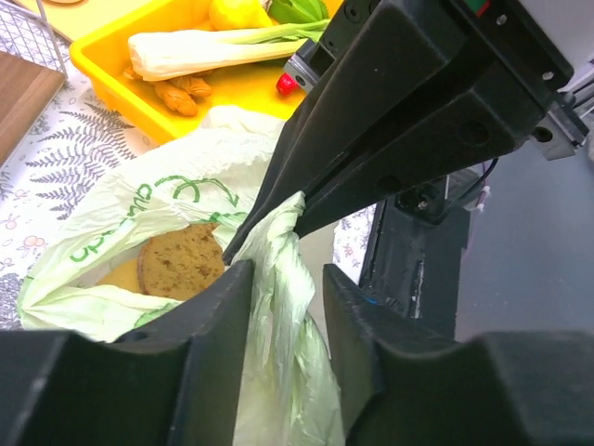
1. Shifting the gripper to the camera's right: is that moving closer to the leek at (161, 56)?
no
2. To drag the yellow tray at (99, 55) toward the centre of the photo, which way should it be pulled, right or left?
right
